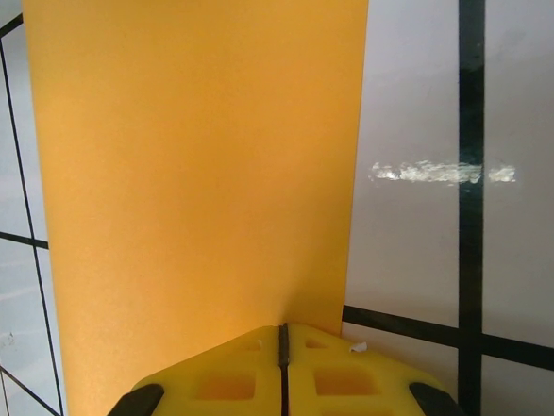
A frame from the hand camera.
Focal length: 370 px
Estimate how far from the lens the paper at (193, 147) is. 103mm
What's the spatial distance between the spot at (453, 91) and the spot at (362, 42)? 20mm
What's the distance from my viewpoint to the spot at (362, 42)? 71mm
i need the depth for the spot at (453, 91) 63mm
Verify: the spot at (381, 361) has smaller depth from the camera than the spot at (92, 5). True or false? true
